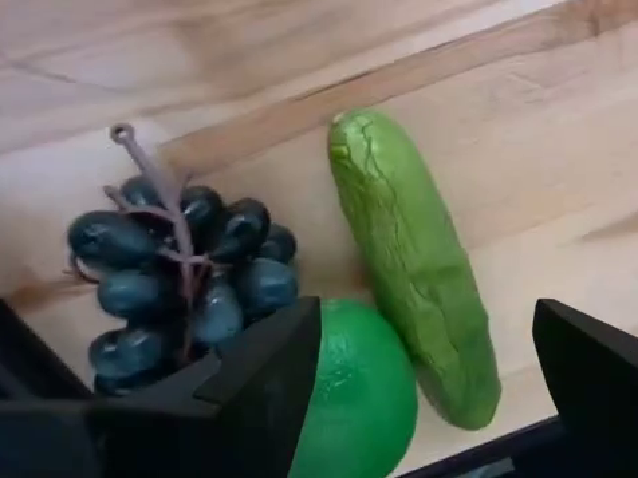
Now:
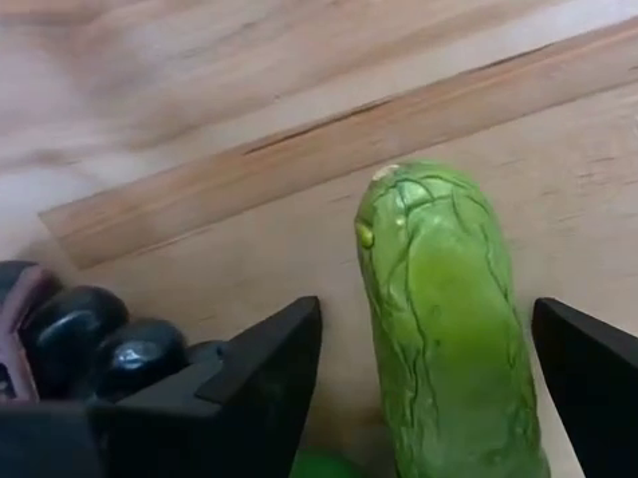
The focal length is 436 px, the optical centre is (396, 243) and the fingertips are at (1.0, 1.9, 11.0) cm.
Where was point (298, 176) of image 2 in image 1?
[323, 115]
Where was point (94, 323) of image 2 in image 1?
[207, 207]
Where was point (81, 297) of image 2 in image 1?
[196, 192]
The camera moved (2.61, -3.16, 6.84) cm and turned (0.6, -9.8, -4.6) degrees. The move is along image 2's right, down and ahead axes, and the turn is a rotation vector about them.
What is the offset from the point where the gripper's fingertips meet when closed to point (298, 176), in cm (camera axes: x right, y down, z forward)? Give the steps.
Match in image 1: (323, 115)
Lens distortion: small
Corrected for the turn = (323, 115) rotated by (-0.6, 9.8, 4.6) degrees = (408, 119)
Disparity in x = 408 - 298 = 110 px
Pixels from centre = 408 - 396 = 12 px
Depth = (focal length · move right - pixels from centre · move ahead) / disparity = (436 · 2.61 - 12 · 6.84) / 110 = (1137.96 - 82.08) / 110 = 1055.88 / 110 = 9.6 cm
Right of the camera = (x - centre x) · depth / focal length = (298 - 396) · 9.6 / 436 = -2.2 cm
Down from the camera = (y - centre y) · depth / focal length = (176 - 243) · 9.6 / 436 = -1.5 cm
From the fingertips = (right, down, depth) - fingertips = (-2.2, -1.5, 9.6) - (1.0, 1.9, 11.0) = (-3.2, -3.4, -1.4) cm
Between the fingers? no
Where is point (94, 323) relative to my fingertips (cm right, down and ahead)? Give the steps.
Match in image 1: (207, 207)
Lens distortion: small
Corrected for the turn = (207, 207) rotated by (-0.6, 9.8, 4.6) degrees = (293, 202)
Disparity in x = 293 - 94 = 199 px
Pixels from centre = 293 - 396 = -103 px
Depth = (focal length · move right - pixels from centre · move ahead) / disparity = (436 · 2.61 - (-103) · 6.84) / 199 = (1137.96 - (-704.52)) / 199 = 1842.48 / 199 = 9.3 cm
Right of the camera = (x - centre x) · depth / focal length = (94 - 396) · 9.3 / 436 = -6.4 cm
Down from the camera = (y - centre y) · depth / focal length = (323 - 243) · 9.3 / 436 = 1.7 cm
From the fingertips = (right, down, depth) - fingertips = (-6.4, 1.7, 9.3) - (1.0, 1.9, 11.0) = (-7.4, -0.2, -1.7) cm
Between the fingers? no
